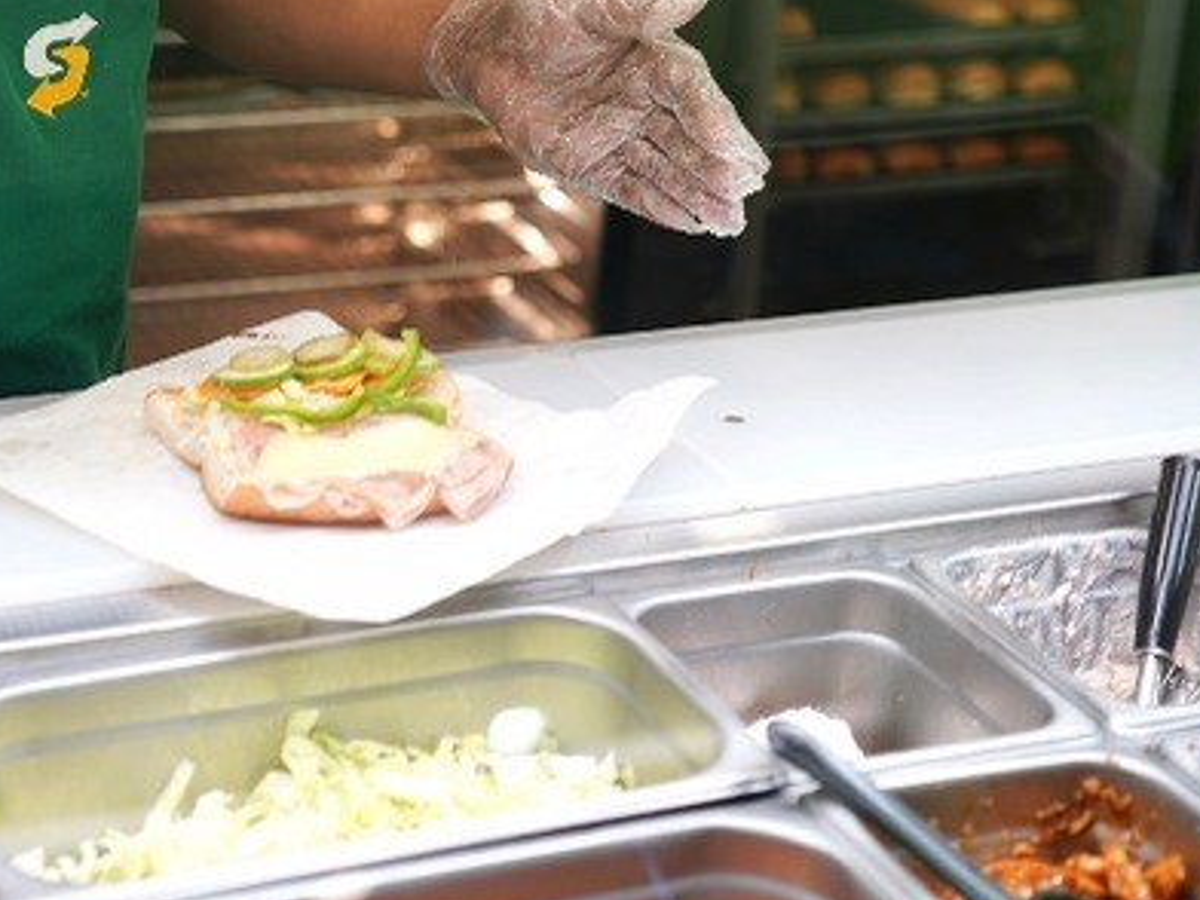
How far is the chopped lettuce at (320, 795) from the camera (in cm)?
128.4
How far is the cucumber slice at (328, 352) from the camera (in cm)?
161.3
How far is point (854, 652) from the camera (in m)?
1.478
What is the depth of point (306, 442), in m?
1.527
